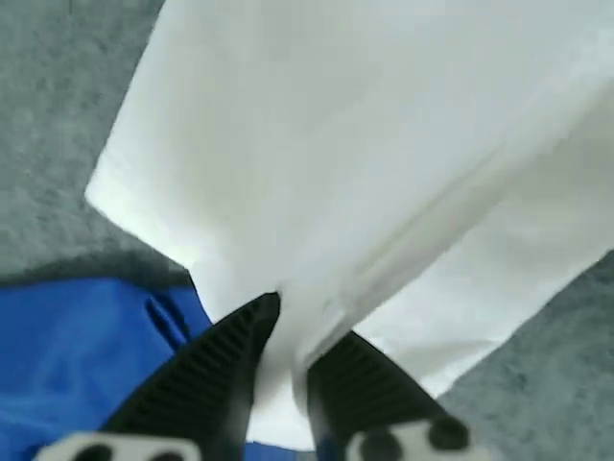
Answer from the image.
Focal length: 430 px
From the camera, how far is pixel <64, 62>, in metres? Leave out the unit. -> 0.161
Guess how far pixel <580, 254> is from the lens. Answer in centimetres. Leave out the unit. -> 14.1
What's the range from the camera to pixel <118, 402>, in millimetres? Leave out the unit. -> 194
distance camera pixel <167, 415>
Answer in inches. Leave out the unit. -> 3.3
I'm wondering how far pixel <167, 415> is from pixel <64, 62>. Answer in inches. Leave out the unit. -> 5.5
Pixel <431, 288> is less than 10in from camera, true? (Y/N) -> Y
